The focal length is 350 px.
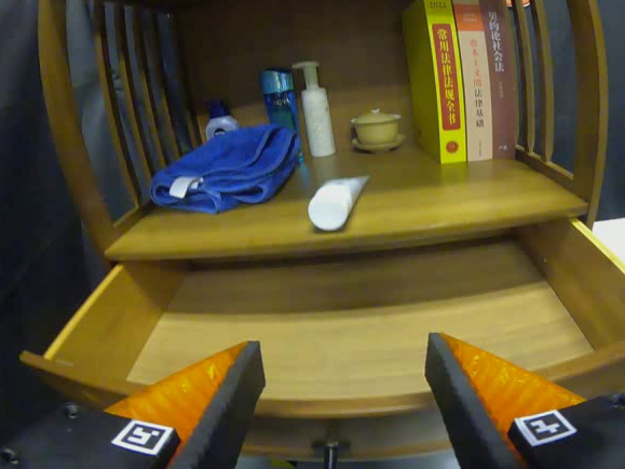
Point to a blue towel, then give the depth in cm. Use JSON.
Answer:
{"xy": [228, 171], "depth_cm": 40.0}

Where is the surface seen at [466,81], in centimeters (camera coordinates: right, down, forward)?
(19.5, -22.2, 38.1)

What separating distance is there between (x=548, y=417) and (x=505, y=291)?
1.102 feet

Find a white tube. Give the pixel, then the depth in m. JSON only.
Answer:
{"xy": [337, 200], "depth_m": 0.306}

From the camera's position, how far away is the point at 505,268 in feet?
1.29

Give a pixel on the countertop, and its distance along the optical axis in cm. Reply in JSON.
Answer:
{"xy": [397, 220], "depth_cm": 31.2}

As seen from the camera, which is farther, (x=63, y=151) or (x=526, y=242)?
(x=526, y=242)

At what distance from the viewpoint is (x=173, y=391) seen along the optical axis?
0.10 m

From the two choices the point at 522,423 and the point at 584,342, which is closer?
the point at 522,423

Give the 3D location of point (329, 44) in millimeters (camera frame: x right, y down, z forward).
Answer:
(23, -357, 506)

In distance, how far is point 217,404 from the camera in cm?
10.0

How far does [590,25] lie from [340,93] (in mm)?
426

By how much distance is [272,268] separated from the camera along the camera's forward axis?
19.33 inches

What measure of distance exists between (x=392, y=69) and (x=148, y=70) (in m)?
0.39

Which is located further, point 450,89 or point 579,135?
point 450,89

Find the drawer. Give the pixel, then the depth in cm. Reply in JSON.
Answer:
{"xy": [355, 324], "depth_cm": 36.9}

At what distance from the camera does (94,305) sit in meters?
0.30

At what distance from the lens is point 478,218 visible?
29.0 centimetres

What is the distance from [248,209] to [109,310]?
20.5 centimetres

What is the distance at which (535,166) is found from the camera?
1.225 feet

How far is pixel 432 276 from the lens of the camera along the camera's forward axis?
41.5cm
